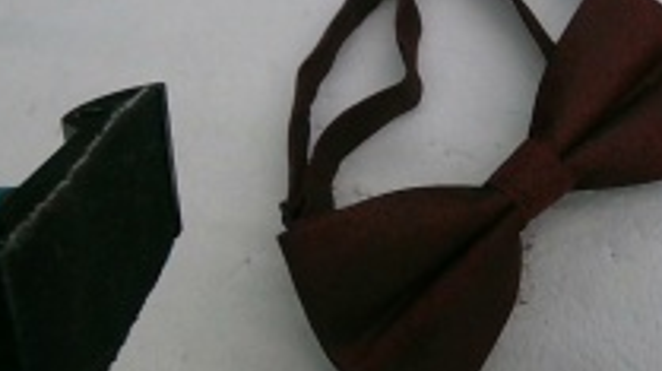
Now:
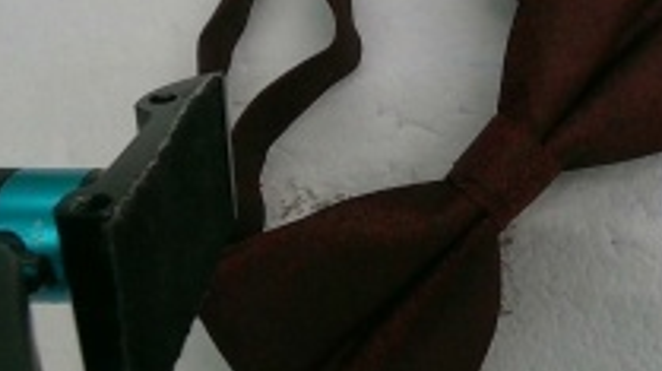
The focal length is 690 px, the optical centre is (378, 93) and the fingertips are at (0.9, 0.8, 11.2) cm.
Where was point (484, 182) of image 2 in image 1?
[514, 181]
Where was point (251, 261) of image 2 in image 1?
[322, 229]
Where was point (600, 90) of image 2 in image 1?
[608, 127]
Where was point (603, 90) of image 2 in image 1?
[611, 127]
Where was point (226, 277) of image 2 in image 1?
[302, 238]
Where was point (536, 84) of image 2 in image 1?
[559, 115]
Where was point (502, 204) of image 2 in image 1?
[526, 202]
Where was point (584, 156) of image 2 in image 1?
[594, 175]
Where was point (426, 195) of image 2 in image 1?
[467, 191]
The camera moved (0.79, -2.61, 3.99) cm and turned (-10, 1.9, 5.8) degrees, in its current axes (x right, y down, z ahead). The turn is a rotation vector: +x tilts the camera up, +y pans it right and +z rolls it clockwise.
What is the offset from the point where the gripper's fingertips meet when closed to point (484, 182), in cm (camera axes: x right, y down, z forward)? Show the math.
In image 1: (514, 181)
Lens distortion: small
Without the rotation = (514, 181) rotated by (10, -1.9, -5.8) degrees = (492, 47)
Disparity in y = 47 - 182 = -135 px
Pixels from centre = 47 - 93 = -46 px
Depth = (focal length · move down - pixels from centre · move ahead) / disparity = (690 · (-2.61) - (-46) · 3.99) / (-135) = (-1800.9 - (-183.54)) / (-135) = -1617.36 / (-135) = 12.0 cm
Right of the camera = (x - centre x) · depth / focal length = (484 - 378) · 12.0 / 690 = 1.8 cm
Down from the camera = (y - centre y) · depth / focal length = (182 - 93) · 12.0 / 690 = 1.5 cm
Offset = (right, down, depth) - fingertips = (1.8, 1.5, 12.0) - (0.9, 0.8, 11.2) = (0.9, 0.7, 0.8) cm
If I closed now, would that point be between the fingertips? maybe
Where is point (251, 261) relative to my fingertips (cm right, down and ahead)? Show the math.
In image 1: (322, 229)
Lens distortion: small
Without the rotation = (322, 229) rotated by (10, -1.9, -5.8) degrees = (308, 113)
Disparity in y = 113 - 261 = -148 px
Pixels from centre = 113 - 93 = 20 px
Depth = (focal length · move down - pixels from centre · move ahead) / disparity = (690 · (-2.61) - 20 · 3.99) / (-148) = (-1800.9 - 79.8) / (-148) = -1880.7 / (-148) = 12.7 cm
Right of the camera = (x - centre x) · depth / focal length = (251 - 378) · 12.7 / 690 = -2.3 cm
Down from the camera = (y - centre y) · depth / focal length = (261 - 93) · 12.7 / 690 = 3.1 cm
Offset = (right, down, depth) - fingertips = (-2.3, 3.1, 12.7) - (0.9, 0.8, 11.2) = (-3.2, 2.3, 1.5) cm
If I closed now, would that point be between the fingertips? no
